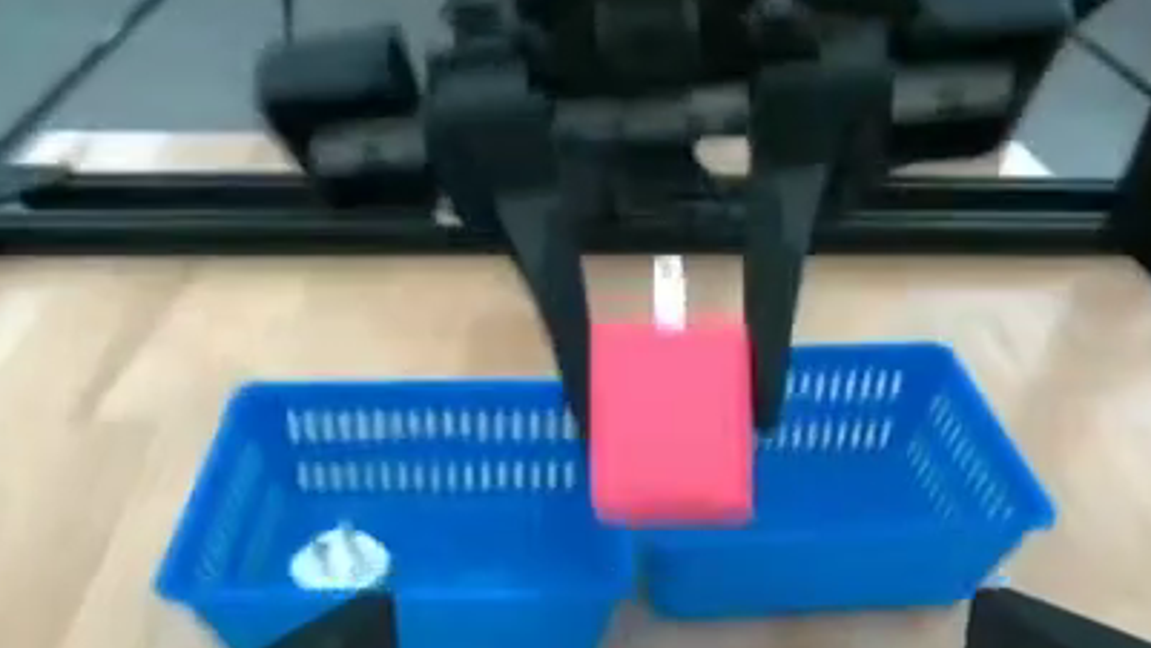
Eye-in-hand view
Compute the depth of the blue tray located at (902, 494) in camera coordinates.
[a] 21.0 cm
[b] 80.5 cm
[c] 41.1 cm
c
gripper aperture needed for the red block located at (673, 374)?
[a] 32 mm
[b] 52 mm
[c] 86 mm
a
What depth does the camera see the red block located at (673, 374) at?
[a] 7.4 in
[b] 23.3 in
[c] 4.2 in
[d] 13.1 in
a
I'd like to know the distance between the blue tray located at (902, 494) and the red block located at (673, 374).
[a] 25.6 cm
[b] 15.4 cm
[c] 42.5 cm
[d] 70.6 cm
a
